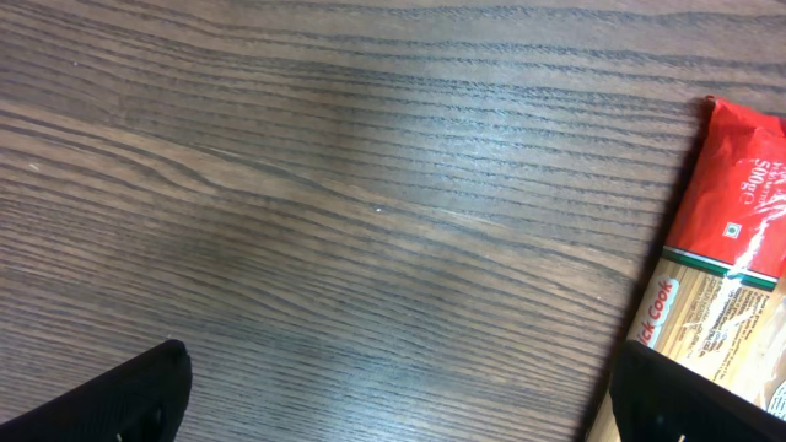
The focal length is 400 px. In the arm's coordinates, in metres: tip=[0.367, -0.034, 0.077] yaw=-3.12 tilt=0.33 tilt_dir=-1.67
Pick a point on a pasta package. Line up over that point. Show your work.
Pasta package: pixel (710, 317)
Spot straight below the gripper: (385, 272)
Gap right in the picture ≈ 0.137 m
Gap up in the picture ≈ -0.015 m
Picture right, in the arm's axes = (cos(yaw), sin(yaw)) = (cos(-3.12), sin(-3.12)) = (-1.000, -0.022)
Picture up, in the arm's axes = (-sin(yaw), cos(yaw)) = (0.022, -1.000)
Move = gap right × picture right + gap up × picture up = 0.137 × (-1.000, -0.022) + (-0.015) × (0.022, -1.000) = (-0.137, 0.012) m
New position = tip + move = (0.367, -0.034) + (-0.137, 0.012) = (0.230, -0.022) m
Length of the move = √((-0.137)² + 0.012²) = 0.138 m
Lined up before moving (within 0.02 m)? 0.138 ≥ 0.02, so no
